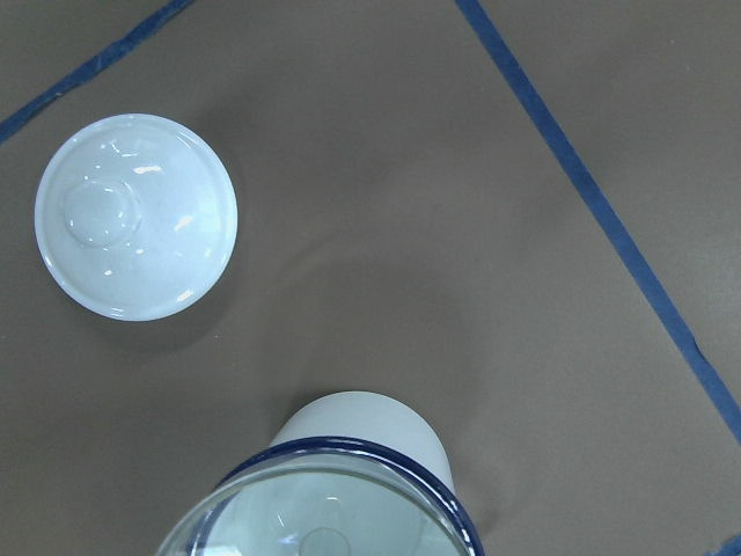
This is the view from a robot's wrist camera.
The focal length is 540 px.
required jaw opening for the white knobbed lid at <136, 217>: 10.6 centimetres
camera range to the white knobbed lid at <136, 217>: 25.2 centimetres
